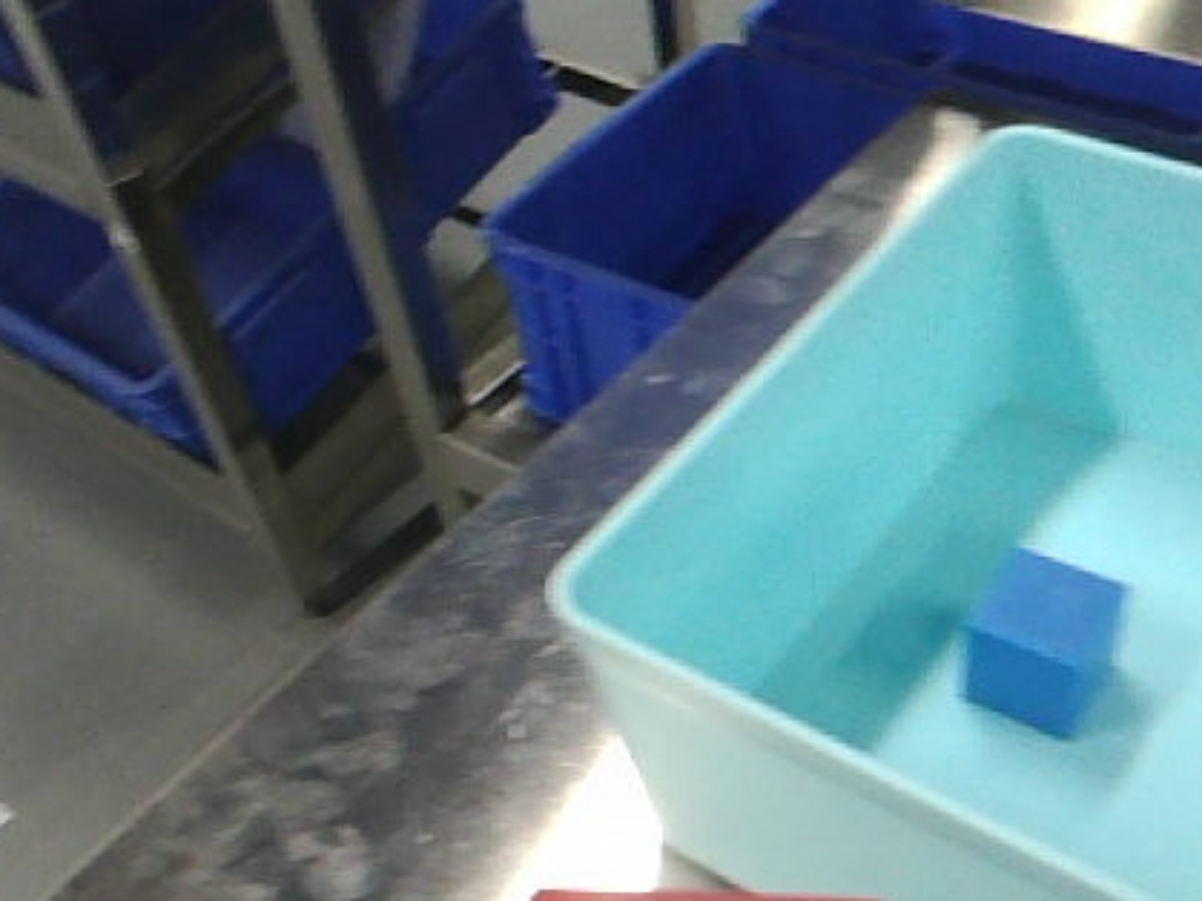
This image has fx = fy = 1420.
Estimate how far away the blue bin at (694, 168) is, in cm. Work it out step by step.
Physical size ≈ 30.4 cm
Edges: (519, 327), (809, 66)
Size in the image = √((809 − 519)² + (327 − 66)²) = 390 px
Depth = focal length × physical size ÷ size in the image = 1420 × 30.4 ÷ 390 = 110.7 cm
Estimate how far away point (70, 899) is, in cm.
37.9
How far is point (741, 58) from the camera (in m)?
1.126
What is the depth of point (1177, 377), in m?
0.437
